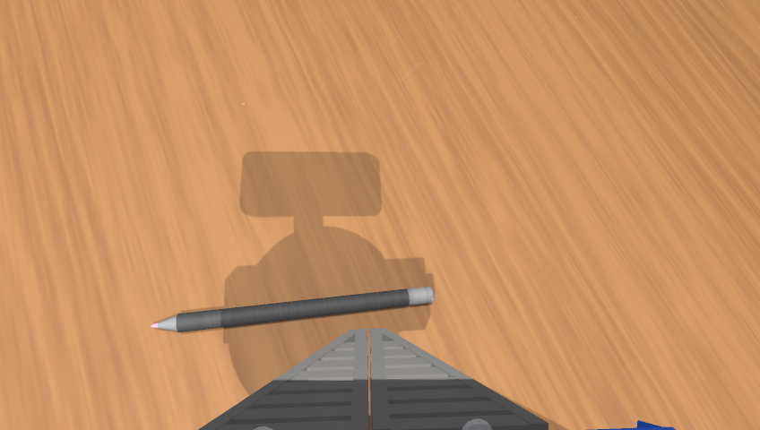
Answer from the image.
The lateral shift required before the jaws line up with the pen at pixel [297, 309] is 3 cm to the left.
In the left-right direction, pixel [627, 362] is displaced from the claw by 14 cm to the right.
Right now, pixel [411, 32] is 25 cm from the gripper tips.
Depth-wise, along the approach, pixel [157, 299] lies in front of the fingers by 10 cm.
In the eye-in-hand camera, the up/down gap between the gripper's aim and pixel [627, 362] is 6 cm down.
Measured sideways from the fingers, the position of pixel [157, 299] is 10 cm to the left.
